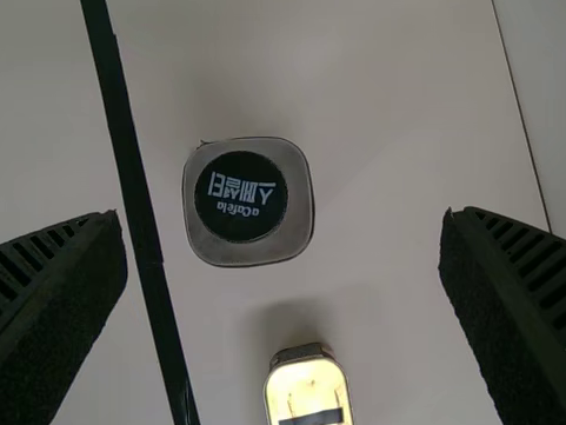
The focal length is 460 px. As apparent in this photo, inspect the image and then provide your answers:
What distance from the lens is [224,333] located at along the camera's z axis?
0.35 metres

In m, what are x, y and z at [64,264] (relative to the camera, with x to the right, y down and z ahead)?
(-0.043, 0.010, 0.095)

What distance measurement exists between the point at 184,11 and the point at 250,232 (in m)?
0.24

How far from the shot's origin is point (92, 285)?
103mm

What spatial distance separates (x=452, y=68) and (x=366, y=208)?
5.27 inches

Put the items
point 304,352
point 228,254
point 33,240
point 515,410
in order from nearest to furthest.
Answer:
point 515,410 → point 33,240 → point 228,254 → point 304,352

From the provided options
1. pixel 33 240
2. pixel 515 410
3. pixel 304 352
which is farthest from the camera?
pixel 304 352

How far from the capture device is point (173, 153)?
35.7 cm

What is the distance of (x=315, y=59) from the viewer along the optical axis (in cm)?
35.9

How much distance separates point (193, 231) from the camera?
0.755 feet

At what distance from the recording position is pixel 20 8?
0.36m

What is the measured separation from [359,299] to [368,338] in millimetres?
31

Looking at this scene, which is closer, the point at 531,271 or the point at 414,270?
the point at 531,271

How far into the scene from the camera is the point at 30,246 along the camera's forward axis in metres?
0.10

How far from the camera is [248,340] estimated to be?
355 mm

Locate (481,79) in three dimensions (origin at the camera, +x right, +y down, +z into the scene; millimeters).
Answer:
(161, -108, 359)

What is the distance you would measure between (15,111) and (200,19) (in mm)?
155

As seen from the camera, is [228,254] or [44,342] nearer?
[44,342]

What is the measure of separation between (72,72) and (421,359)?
34.7 cm

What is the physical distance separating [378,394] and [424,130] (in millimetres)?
209

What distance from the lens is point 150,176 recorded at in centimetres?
35.6

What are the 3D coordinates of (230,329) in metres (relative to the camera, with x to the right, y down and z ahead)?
(-0.039, 0.087, 0.355)
